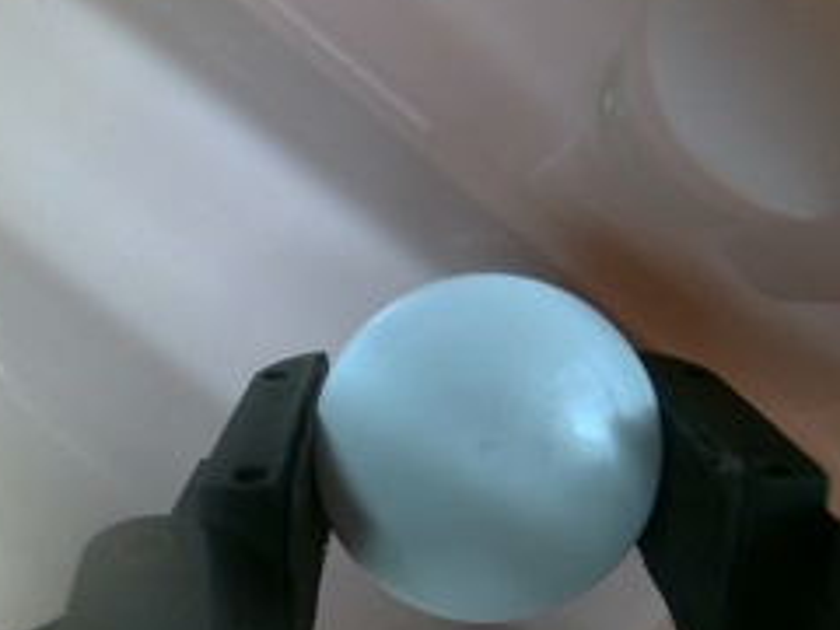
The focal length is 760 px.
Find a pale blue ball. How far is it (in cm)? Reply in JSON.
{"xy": [484, 449], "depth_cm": 8.5}
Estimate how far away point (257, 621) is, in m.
0.076
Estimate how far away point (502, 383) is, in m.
0.085
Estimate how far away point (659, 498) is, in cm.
8.9
